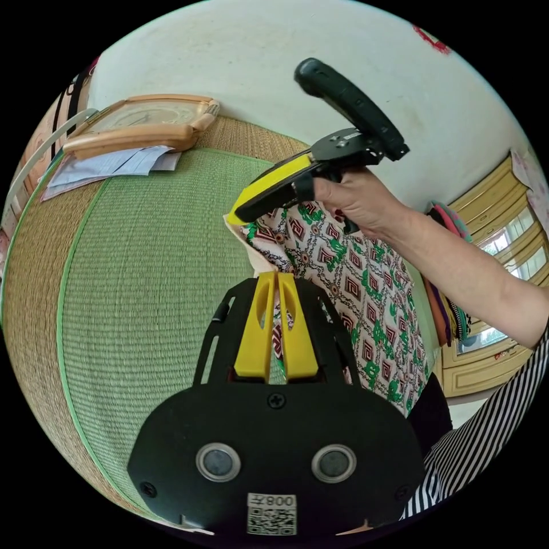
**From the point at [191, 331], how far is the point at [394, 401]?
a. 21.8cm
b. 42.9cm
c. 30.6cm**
b

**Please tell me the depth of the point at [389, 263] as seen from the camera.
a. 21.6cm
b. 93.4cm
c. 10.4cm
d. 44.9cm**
d

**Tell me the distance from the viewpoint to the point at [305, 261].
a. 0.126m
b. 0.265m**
b

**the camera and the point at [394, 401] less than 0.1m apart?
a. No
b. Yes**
a

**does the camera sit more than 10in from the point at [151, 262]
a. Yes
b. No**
b

